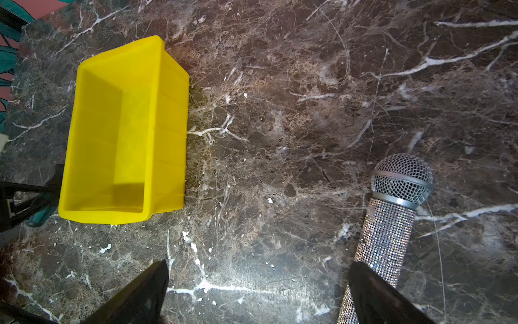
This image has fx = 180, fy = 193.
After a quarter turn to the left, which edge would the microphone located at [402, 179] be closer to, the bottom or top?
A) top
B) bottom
A)
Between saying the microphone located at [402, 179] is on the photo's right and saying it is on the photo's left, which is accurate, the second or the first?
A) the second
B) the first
B)
